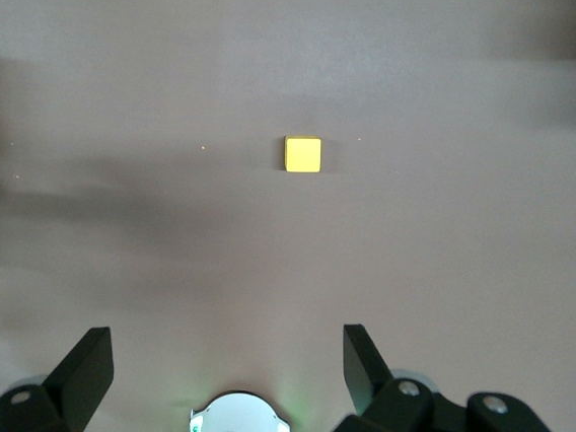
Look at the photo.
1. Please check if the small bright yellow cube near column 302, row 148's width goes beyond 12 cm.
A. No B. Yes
A. No
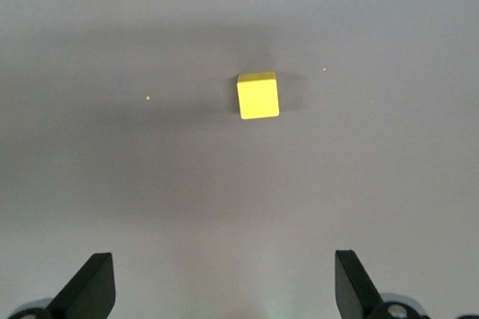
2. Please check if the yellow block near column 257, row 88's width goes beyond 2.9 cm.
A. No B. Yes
B. Yes
